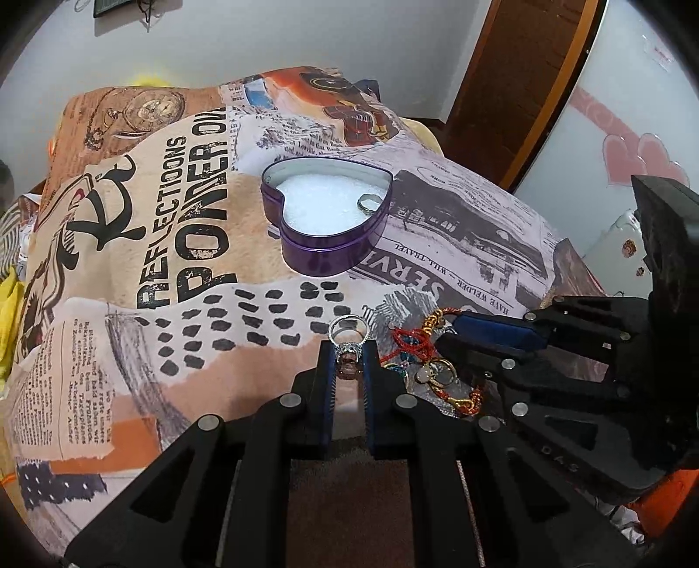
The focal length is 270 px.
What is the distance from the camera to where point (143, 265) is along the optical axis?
0.145 m

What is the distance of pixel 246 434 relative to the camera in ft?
0.216

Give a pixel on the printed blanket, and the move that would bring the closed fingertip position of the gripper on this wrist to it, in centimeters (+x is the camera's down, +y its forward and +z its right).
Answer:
(175, 279), offset (-3.6, 1.5, -11.1)

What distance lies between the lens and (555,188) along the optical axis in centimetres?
84.8

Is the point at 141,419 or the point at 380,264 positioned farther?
the point at 380,264

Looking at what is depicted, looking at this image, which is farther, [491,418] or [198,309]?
[198,309]

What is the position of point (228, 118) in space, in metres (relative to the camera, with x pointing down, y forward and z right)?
(-0.199, 0.258, -0.148)

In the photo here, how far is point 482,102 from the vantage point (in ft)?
4.743

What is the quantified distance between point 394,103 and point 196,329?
195.1 centimetres

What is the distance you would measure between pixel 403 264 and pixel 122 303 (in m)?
0.186

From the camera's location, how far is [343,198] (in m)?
0.193

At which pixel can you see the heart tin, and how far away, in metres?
(332, 253), 0.160 metres

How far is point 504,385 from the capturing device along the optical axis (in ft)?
0.318

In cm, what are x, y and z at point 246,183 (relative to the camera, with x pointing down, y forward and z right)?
(-8.1, 19.8, -8.5)

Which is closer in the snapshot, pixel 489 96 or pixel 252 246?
pixel 252 246

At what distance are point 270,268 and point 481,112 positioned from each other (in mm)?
2059

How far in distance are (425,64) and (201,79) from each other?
1412mm

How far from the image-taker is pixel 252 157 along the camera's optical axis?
215 millimetres

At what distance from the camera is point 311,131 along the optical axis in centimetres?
28.4
